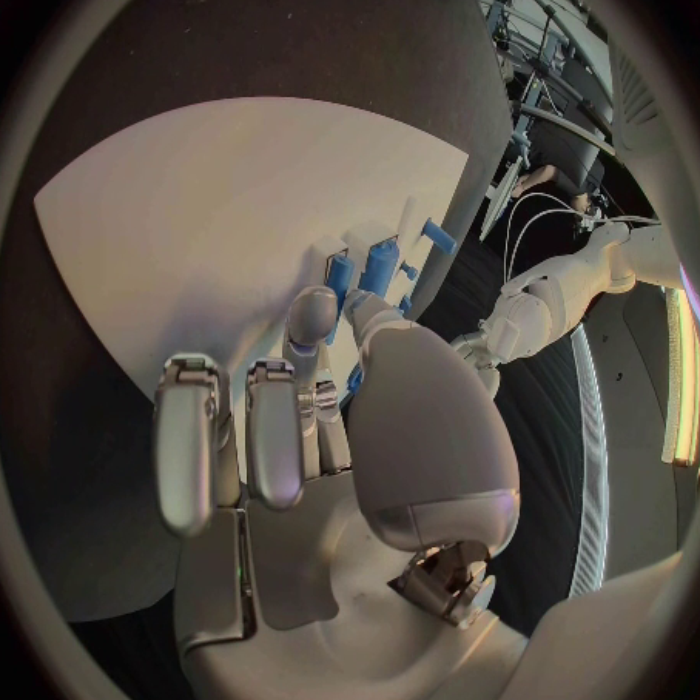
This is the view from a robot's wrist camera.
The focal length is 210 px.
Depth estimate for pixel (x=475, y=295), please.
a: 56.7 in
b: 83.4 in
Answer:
a
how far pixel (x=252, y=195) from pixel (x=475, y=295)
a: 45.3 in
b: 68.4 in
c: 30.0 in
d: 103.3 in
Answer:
b
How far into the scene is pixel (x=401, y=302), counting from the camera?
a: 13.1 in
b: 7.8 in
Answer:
a
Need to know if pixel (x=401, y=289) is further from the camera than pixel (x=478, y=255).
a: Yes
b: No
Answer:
b
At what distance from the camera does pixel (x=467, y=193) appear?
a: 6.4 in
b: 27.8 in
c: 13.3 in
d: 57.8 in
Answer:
c
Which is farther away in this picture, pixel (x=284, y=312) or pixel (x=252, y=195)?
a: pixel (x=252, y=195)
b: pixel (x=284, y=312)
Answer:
b
